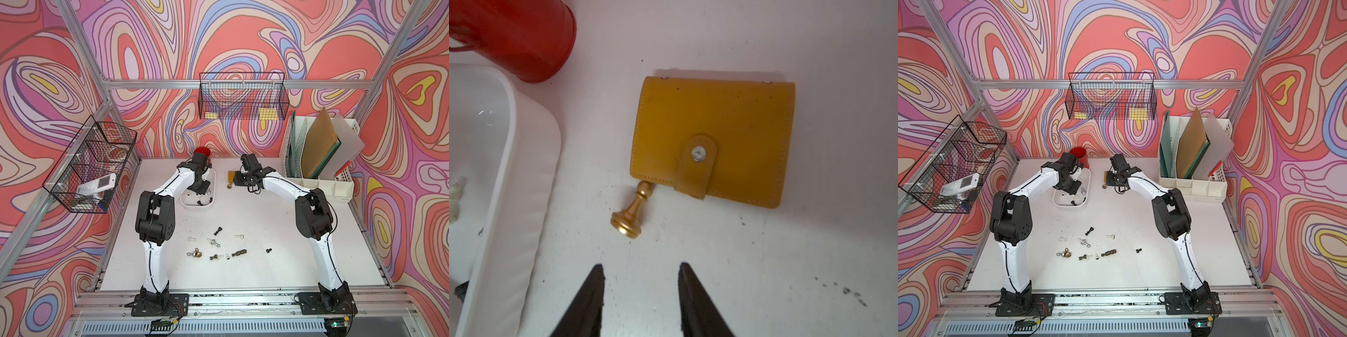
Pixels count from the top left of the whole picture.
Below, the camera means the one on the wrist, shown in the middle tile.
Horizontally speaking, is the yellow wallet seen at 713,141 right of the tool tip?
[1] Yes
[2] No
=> 1
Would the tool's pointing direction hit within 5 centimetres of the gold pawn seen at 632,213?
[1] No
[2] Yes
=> 2
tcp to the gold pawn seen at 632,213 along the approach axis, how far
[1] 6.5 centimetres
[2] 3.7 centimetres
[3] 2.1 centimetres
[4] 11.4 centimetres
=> 1
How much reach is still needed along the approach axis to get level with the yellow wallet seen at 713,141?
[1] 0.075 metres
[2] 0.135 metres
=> 1
